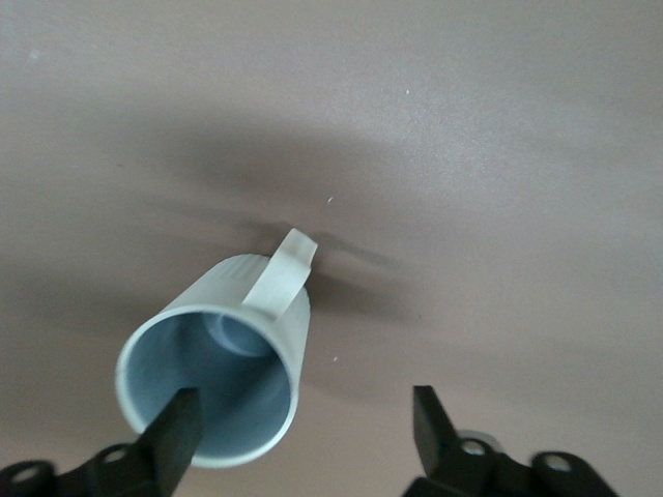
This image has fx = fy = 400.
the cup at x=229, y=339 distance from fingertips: 13.0 cm
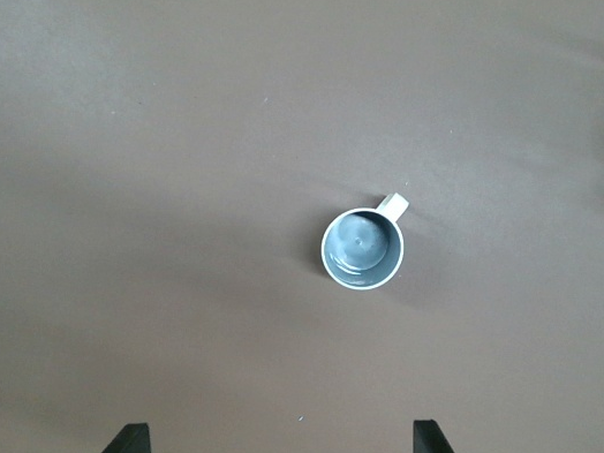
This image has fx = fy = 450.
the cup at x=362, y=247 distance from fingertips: 38.4 cm
